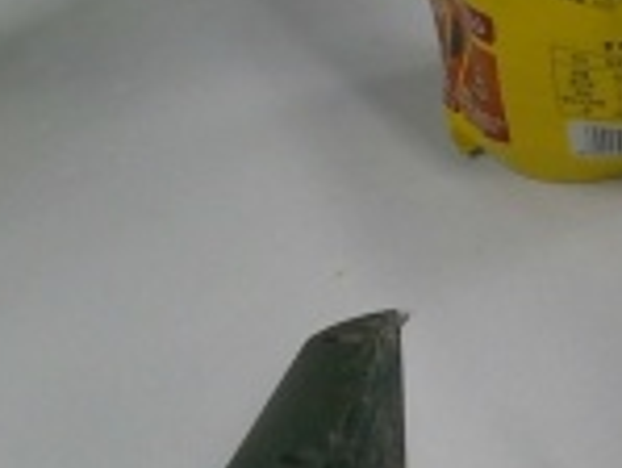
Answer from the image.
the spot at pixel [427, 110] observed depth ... 0.26 metres
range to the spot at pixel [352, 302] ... 0.22 metres
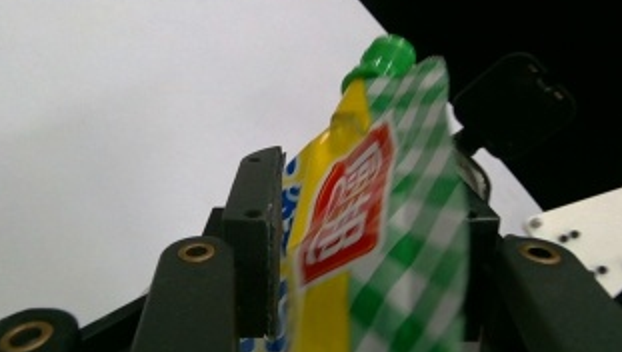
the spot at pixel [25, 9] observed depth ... 0.28 metres
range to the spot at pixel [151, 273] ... 0.24 metres
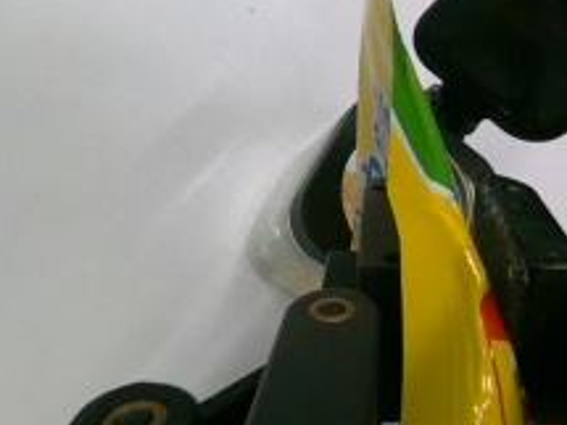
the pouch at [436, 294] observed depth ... 0.08 metres
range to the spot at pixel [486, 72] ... 0.21 metres
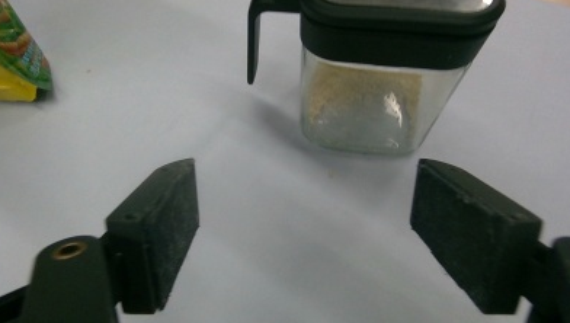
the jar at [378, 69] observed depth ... 0.13 metres
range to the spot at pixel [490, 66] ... 0.21 metres
